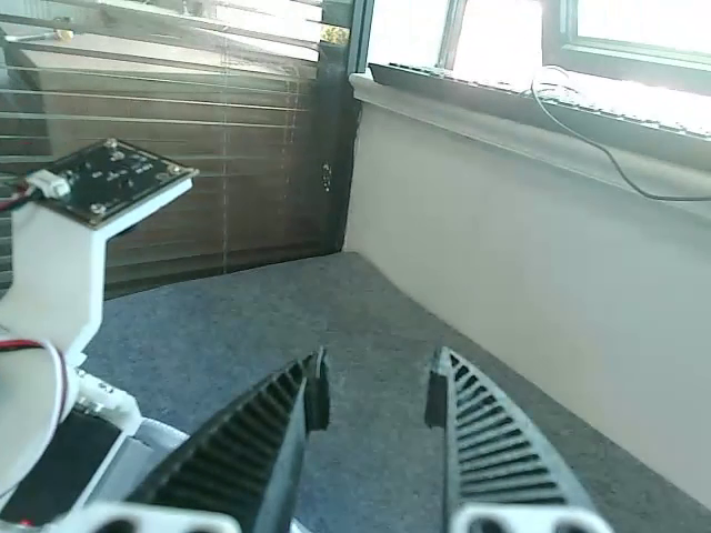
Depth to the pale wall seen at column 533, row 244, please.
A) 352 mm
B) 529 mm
B) 529 mm
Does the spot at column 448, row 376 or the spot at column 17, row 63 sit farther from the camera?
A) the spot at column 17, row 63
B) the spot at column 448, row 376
A) the spot at column 17, row 63
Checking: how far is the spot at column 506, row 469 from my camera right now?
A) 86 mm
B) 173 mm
A) 86 mm
